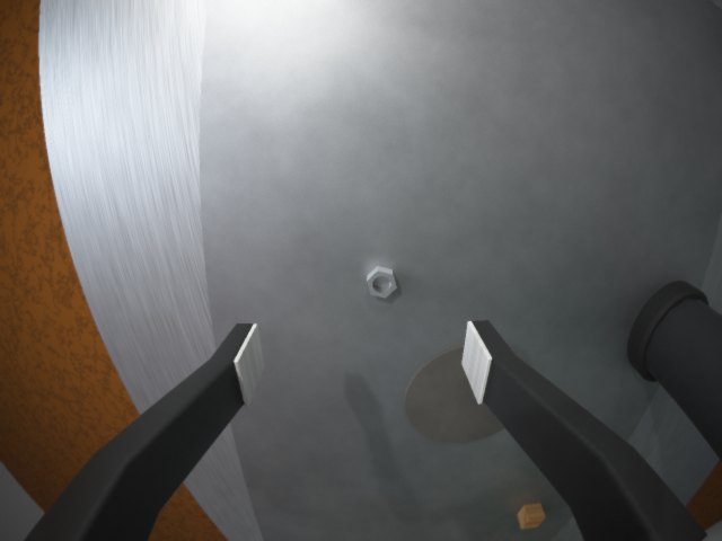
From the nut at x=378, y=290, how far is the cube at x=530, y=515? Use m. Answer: 0.326 m.
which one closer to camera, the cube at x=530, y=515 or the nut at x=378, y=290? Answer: The nut.
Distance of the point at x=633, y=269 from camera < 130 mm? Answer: No.
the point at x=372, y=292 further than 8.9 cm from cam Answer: Yes.
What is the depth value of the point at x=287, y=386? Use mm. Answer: 255 mm.
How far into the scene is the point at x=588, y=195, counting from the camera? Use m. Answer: 0.194 m.
